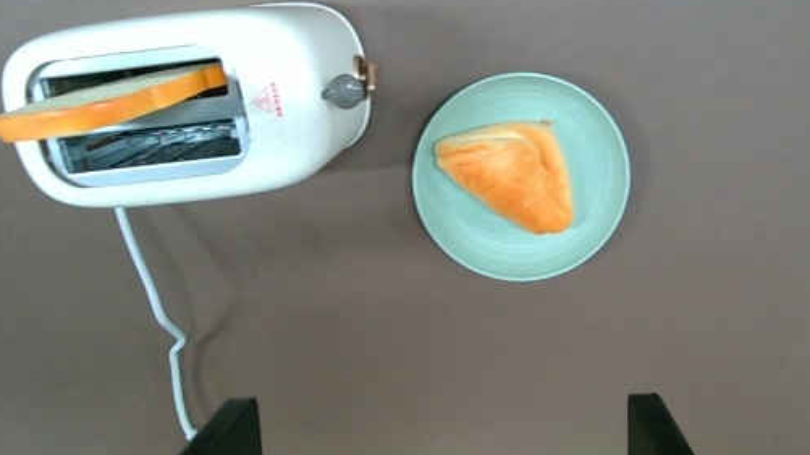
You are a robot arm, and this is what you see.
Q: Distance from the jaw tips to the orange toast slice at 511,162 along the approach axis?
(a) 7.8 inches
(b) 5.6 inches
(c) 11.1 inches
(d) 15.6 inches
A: d
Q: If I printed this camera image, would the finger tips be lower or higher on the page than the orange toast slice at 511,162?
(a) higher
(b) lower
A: b
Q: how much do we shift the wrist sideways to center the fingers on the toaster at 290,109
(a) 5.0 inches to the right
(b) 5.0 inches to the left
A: b
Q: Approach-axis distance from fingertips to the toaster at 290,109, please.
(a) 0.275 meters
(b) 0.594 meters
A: a
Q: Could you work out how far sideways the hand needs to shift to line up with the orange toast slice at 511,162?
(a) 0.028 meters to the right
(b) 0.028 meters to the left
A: a
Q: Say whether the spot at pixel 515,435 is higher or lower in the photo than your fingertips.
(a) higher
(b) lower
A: b
